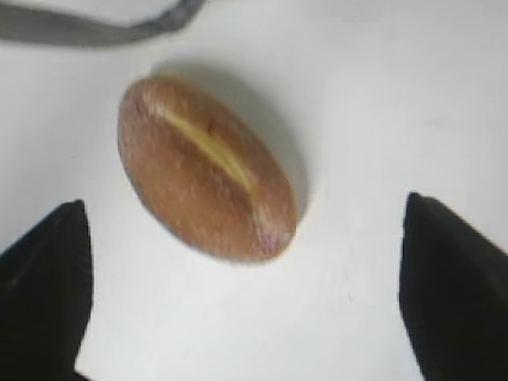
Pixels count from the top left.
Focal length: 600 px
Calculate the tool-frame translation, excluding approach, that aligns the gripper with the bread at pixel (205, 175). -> left 0.6 inches; down 2.5 inches
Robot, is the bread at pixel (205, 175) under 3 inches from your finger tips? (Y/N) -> N
